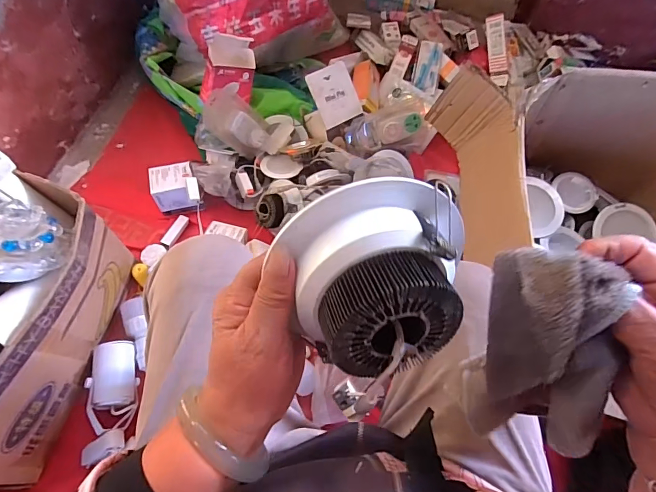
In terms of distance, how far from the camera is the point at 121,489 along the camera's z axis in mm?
251

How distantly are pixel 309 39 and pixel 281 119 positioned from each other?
333 mm

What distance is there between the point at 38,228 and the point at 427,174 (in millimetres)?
812

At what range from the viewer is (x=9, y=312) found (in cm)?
57.7

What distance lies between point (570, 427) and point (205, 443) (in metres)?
0.220

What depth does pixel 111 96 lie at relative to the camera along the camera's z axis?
111.8 cm

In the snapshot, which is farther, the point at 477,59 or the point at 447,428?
the point at 477,59

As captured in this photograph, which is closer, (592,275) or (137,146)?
(592,275)

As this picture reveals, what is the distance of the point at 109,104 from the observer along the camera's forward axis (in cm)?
110.9

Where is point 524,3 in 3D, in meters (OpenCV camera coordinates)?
(0.626, -0.773, 1.295)

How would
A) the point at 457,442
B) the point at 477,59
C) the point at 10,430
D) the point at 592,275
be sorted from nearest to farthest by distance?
the point at 592,275 → the point at 457,442 → the point at 10,430 → the point at 477,59

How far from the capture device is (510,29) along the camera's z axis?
1.192 m

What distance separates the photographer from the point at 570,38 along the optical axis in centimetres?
129.5

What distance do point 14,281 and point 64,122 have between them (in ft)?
1.855

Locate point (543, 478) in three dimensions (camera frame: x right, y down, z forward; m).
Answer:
(0.204, 0.220, 0.385)

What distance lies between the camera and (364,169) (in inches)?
35.79

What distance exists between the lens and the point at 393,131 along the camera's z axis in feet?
3.143

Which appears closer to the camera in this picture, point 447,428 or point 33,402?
point 447,428

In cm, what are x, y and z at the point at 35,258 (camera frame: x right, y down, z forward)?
(-42.1, 1.8, 58.8)

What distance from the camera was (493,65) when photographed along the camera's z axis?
114.9 cm

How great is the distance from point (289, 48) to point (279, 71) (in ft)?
0.299

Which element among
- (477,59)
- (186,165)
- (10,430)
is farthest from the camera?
(477,59)

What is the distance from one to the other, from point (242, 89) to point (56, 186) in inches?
18.06
